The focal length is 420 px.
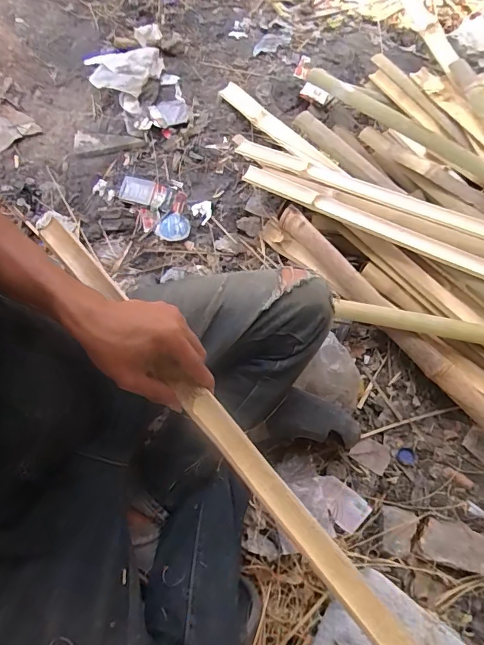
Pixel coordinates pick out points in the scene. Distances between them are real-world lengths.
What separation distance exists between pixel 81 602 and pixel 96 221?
687 mm

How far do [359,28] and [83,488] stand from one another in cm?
119.8

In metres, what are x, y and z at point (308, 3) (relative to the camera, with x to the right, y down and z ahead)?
(0.170, -0.814, 1.079)

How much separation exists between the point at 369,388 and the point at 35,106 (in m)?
0.94

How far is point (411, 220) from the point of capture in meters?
0.78

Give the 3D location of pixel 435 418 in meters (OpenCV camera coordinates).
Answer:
(0.353, 0.176, 0.772)

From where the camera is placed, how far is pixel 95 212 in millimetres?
898

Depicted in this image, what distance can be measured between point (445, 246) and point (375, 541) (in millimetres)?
514

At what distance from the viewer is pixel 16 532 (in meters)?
0.46

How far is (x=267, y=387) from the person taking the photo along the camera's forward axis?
24.53 inches

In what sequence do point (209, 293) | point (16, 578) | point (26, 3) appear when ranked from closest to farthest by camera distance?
point (16, 578) < point (209, 293) < point (26, 3)

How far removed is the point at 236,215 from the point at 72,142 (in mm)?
401

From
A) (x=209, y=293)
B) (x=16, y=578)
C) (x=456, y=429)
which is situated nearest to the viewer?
(x=16, y=578)

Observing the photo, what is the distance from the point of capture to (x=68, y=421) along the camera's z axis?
1.547 ft

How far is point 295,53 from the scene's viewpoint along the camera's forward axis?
1.01 meters

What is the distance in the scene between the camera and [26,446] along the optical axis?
0.44 metres

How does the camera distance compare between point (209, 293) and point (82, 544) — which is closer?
point (82, 544)

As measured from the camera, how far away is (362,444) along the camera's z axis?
74.8cm

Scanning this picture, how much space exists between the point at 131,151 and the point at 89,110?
0.15 meters

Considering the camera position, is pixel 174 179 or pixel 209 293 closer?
pixel 209 293

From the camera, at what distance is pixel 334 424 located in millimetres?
669

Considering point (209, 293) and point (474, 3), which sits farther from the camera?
point (474, 3)

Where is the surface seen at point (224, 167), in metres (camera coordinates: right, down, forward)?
(-0.038, -0.341, 0.930)
